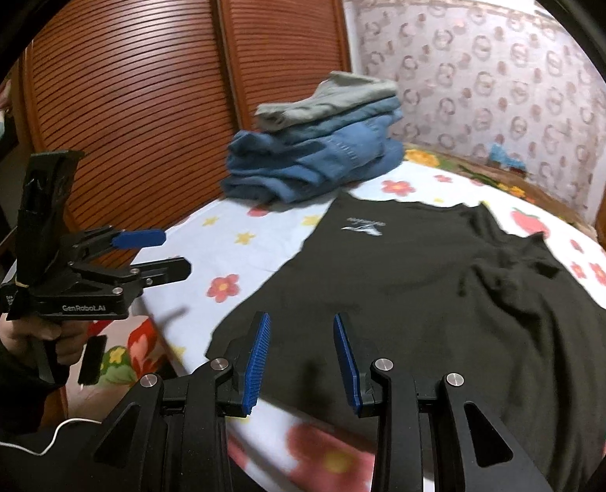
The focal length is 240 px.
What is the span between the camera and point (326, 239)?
233 mm

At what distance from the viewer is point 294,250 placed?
9.63 inches

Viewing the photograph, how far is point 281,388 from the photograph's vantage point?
13.0 centimetres

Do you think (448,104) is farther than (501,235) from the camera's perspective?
Yes

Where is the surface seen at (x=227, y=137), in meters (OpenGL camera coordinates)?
(-0.266, 0.390, -0.804)

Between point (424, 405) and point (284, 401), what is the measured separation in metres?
0.087

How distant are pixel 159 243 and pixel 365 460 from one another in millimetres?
225

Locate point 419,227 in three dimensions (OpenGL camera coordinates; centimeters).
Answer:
(11.3, 1.9, -22.3)

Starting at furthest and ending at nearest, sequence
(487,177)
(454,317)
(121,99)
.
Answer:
(487,177) → (121,99) → (454,317)

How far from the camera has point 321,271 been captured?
20.1 cm

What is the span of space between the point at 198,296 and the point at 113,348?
1.406ft

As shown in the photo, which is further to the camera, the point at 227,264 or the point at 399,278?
the point at 227,264

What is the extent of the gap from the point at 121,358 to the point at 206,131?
71.5 centimetres

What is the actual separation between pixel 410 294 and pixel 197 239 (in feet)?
0.795

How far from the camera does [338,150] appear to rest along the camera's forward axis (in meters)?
0.284

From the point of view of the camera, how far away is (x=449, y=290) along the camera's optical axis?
6.33 inches

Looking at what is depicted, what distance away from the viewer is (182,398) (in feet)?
0.196

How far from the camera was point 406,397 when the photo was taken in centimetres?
5.8

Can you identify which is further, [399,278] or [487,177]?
[487,177]

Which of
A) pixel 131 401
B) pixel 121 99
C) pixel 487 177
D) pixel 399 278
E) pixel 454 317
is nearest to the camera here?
pixel 131 401

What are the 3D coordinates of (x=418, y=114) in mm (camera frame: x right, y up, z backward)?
(953, 1111, -1703)

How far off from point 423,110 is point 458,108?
0.313 metres

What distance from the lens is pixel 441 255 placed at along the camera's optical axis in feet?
0.619
